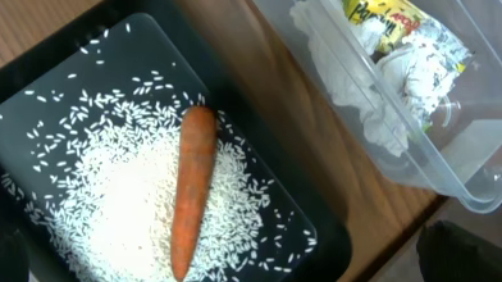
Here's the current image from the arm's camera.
- How much further along its pointing direction must the tool tip go to reach the level of the carrot at [199, 127]? Reply in plain English.
- The along-axis distance from the fingertips to the carrot at [199, 127] works out to 201 millimetres.
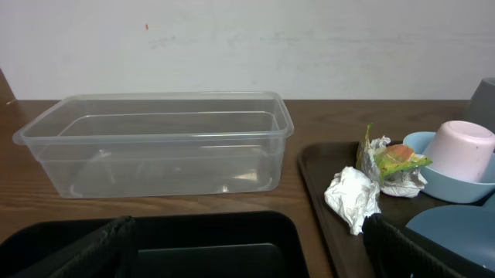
- How much further along its pointing direction must the tool tip go to reach the level of the small light-blue bowl at [449, 189]? Reply in plain English.
- The along-axis distance from the fingertips to the small light-blue bowl at [449, 189] works out to 174 millimetres.
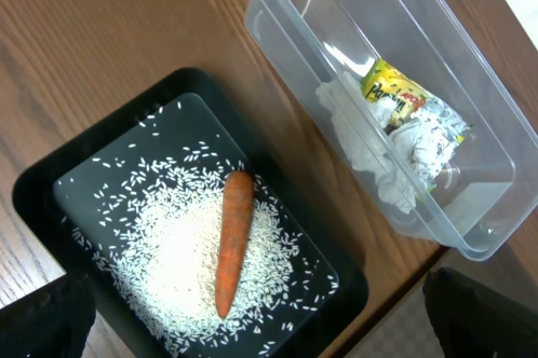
- How much further along its pointing direction must the tool tip go to reach the level of the carrot at [237, 216]? Reply in plain English.
- The along-axis distance from the fingertips to the carrot at [237, 216] works out to 188 millimetres.
